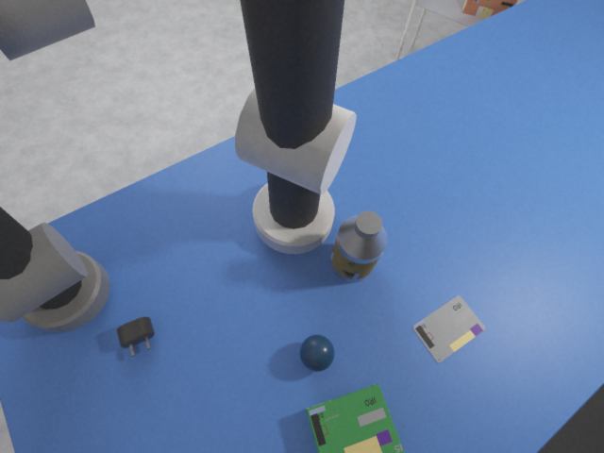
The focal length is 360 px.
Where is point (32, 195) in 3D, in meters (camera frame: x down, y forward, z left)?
(-0.106, 1.243, 0.933)

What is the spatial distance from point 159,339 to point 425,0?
1500 mm

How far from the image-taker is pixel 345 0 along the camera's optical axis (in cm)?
183.5

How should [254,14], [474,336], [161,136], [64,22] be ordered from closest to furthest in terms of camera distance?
[254,14] < [64,22] < [474,336] < [161,136]

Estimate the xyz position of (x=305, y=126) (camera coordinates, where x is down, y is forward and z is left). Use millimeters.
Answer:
(-87, 314, -3)

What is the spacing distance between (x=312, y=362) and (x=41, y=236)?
0.33 metres

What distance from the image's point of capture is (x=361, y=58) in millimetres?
1639

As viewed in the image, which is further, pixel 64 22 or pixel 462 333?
pixel 462 333

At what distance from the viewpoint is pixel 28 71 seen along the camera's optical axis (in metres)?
1.51

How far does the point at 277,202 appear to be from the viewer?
45.1 centimetres

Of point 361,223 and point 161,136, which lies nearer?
point 361,223

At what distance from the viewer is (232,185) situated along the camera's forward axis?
570mm

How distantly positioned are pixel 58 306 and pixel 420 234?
49.4 cm

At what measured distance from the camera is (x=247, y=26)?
0.24 meters

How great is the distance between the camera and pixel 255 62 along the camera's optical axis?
0.870ft

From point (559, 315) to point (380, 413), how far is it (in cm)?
29.4

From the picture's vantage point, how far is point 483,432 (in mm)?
426

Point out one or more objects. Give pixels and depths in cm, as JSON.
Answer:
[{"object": "ball", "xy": [317, 353], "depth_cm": 41.9}, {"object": "bottle", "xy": [358, 246], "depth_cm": 42.1}, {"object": "plug", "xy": [135, 333], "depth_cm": 43.8}, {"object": "card", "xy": [448, 328], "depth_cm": 48.0}]
